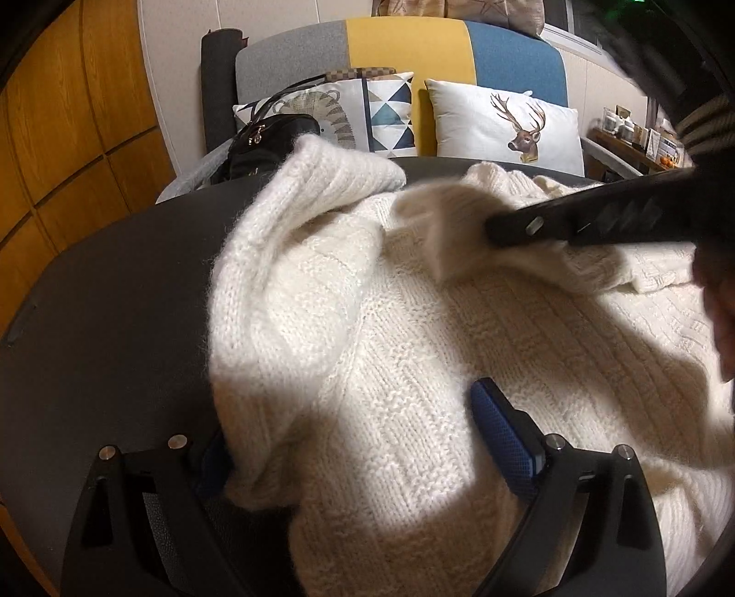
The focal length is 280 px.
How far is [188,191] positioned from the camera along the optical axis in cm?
50.8

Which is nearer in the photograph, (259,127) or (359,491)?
(359,491)

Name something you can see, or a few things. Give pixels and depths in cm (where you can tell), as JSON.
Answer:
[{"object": "deer cushion", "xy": [506, 124], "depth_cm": 57.0}, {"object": "cream knitted sweater", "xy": [414, 349], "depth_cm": 12.6}, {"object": "patterned cushion", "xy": [368, 110], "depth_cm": 58.5}, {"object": "dark round table", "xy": [115, 299]}, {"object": "black handbag", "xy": [267, 143], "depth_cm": 57.3}]

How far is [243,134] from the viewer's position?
1.993ft

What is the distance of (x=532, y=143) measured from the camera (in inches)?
22.90

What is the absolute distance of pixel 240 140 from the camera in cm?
60.9

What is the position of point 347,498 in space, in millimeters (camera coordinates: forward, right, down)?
(84, -5, 67)

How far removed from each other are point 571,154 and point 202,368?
99.3 centimetres

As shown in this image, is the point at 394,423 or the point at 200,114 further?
the point at 200,114

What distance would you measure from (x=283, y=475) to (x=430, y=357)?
0.079m

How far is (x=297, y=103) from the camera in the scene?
1.945 feet

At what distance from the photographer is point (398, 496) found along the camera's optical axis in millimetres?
83

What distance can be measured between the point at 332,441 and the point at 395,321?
0.064 metres

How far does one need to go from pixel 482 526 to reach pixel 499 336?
0.088 meters

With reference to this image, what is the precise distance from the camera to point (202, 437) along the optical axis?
2.90 inches

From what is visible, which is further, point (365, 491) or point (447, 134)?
point (447, 134)

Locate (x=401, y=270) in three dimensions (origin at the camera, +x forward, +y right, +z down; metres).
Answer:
(0.161, 0.022, -0.021)

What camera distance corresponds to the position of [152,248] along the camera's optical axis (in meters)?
0.268
